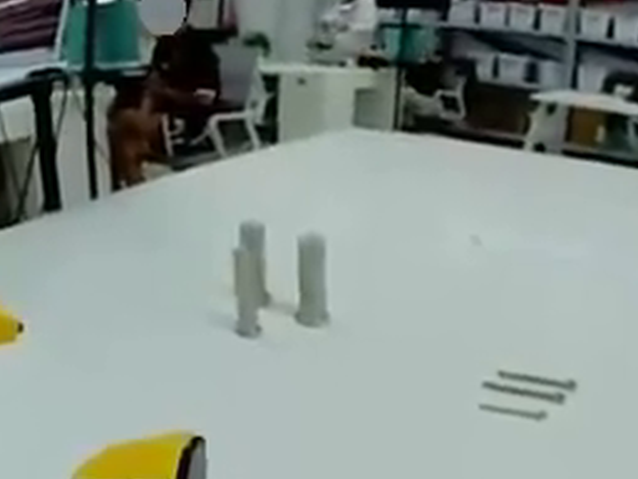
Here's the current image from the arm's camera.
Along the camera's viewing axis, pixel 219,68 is 2642 millimetres out.
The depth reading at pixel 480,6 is 5068 millimetres.
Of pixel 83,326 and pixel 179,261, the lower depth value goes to pixel 83,326.
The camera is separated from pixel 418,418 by 287 millimetres.
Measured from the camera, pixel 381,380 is 323 millimetres away.
